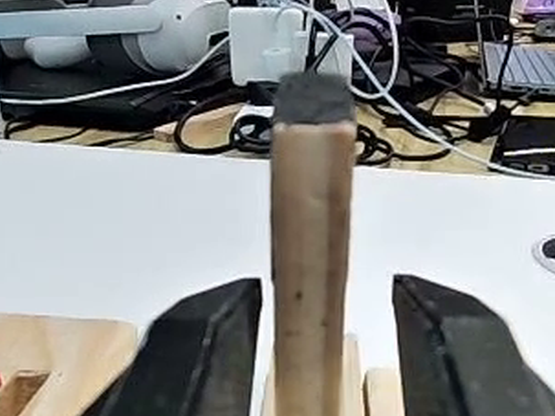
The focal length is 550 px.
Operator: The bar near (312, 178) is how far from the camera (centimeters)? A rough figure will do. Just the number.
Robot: 8
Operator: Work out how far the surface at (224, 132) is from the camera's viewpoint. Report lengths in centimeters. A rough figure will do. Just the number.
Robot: 56
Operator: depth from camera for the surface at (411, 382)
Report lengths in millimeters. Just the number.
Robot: 83
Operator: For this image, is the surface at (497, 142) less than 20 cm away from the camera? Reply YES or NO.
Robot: NO
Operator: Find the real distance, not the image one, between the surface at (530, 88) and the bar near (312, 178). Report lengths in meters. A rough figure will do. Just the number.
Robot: 0.71
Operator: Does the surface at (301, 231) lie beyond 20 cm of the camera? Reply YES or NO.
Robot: NO
